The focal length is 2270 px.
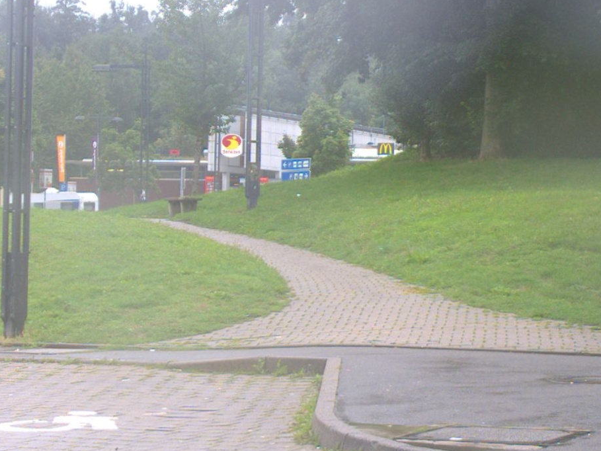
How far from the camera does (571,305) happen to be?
78.8 ft

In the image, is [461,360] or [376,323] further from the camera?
[376,323]

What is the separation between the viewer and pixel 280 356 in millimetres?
19405

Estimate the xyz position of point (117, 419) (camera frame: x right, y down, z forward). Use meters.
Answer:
(-1.31, 1.38, 16.19)

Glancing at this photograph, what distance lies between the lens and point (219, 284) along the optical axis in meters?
25.9

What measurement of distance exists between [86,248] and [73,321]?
149 inches

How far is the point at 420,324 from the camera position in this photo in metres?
22.8

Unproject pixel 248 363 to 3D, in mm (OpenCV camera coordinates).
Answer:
(-449, 1173, 19372)

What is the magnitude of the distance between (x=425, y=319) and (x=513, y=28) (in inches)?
917

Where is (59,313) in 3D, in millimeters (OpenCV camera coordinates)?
(-2642, 955, 24776)

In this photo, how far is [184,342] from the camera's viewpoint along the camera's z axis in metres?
22.2

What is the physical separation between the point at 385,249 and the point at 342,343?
12865mm

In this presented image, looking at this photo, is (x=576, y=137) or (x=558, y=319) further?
(x=576, y=137)

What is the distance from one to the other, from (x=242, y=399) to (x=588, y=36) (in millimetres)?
30620

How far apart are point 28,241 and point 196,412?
484 inches

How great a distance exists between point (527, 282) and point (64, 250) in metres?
5.72

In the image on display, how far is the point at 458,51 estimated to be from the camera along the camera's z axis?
45.6 meters

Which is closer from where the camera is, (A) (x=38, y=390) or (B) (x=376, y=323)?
(A) (x=38, y=390)

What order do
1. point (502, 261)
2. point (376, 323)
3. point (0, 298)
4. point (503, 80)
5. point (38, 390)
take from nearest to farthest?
point (38, 390), point (376, 323), point (0, 298), point (502, 261), point (503, 80)

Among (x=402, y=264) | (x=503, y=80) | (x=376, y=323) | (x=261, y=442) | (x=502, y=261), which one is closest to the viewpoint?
(x=261, y=442)

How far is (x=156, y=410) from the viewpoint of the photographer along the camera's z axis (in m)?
16.7

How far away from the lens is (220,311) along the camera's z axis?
24353 mm

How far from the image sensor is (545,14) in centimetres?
4576
